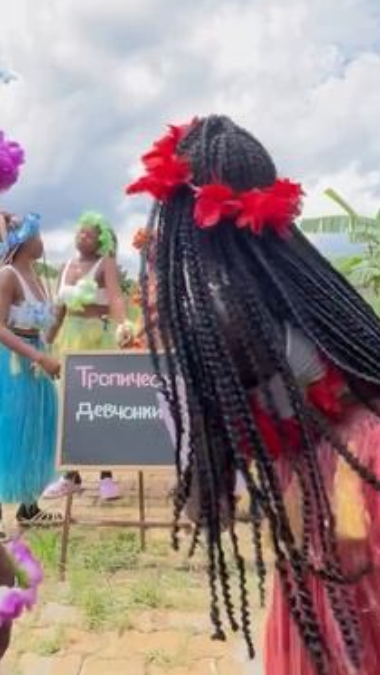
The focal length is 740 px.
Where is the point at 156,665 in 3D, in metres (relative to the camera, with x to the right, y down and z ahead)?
(-0.13, 1.23, 2.83)

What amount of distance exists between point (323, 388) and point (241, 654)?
6.39 ft

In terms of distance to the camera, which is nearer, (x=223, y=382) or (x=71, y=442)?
(x=223, y=382)

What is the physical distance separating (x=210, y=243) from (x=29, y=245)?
291 centimetres

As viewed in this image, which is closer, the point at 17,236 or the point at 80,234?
the point at 17,236

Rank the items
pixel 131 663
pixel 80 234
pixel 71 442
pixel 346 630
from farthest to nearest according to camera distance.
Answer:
pixel 80 234 > pixel 71 442 > pixel 131 663 > pixel 346 630

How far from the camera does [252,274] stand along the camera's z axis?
1.35m

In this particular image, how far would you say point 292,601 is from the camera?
1.28 meters

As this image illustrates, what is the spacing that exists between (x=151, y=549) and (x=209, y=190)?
123 inches

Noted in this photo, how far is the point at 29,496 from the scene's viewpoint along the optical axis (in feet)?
14.2

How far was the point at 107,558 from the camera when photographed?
12.9ft

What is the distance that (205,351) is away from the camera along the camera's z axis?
131cm

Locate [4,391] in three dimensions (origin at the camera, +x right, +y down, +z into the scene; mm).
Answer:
(-1081, 315, 4256)

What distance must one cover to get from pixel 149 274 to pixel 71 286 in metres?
3.46

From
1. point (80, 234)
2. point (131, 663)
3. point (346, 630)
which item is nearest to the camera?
point (346, 630)

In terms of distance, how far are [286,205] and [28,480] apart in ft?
10.9

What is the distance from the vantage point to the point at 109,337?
4999 millimetres

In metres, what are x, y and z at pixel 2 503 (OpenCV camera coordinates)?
(-1.18, 1.04, 4.61)

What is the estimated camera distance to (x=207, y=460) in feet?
4.43

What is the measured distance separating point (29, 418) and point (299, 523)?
10.3 ft

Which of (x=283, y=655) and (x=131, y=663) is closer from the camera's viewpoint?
(x=283, y=655)

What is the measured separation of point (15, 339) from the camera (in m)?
4.00

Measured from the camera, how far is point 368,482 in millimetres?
1260
